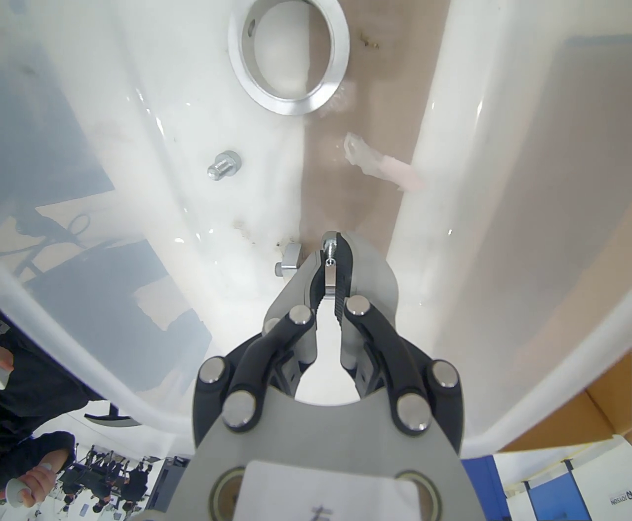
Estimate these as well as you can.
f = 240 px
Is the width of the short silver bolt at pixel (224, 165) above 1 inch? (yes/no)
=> no
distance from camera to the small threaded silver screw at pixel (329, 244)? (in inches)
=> 4.9 inches
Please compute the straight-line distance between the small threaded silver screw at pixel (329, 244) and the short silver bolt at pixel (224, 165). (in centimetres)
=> 7.0 centimetres
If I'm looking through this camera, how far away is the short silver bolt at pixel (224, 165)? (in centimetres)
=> 12.5 centimetres
